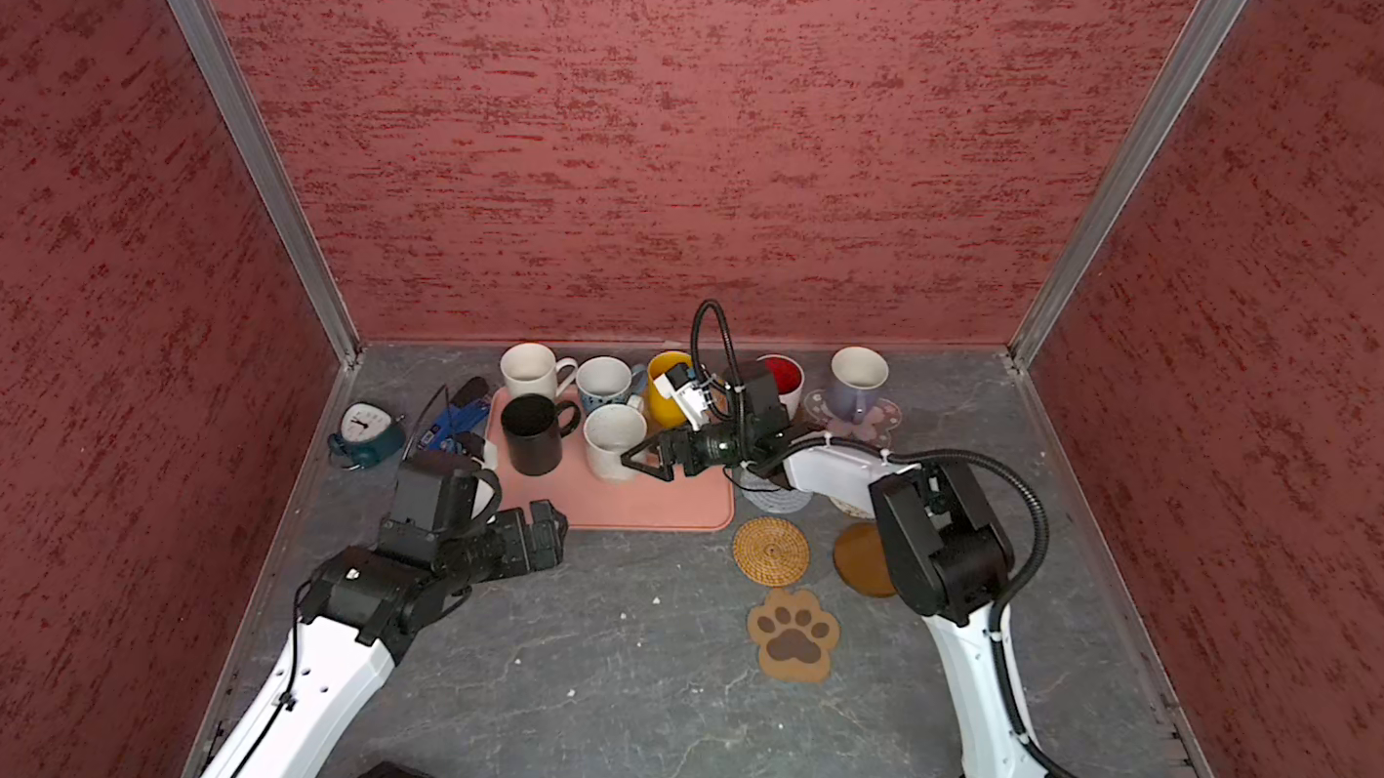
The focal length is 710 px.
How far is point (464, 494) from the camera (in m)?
0.591
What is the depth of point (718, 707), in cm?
85.8
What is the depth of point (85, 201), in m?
0.700
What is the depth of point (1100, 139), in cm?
96.8
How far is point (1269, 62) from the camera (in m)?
0.774
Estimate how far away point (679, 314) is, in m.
1.228
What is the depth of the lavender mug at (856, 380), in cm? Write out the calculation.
Real span ≈ 12.2 cm
Endpoints: (845, 416), (866, 344)
Apparent span = sqrt((866 - 845)^2 + (416 - 344)^2) = 75 px
Depth = focal length * real span / apparent span = 710 * 12.2 / 75 = 115.5 cm
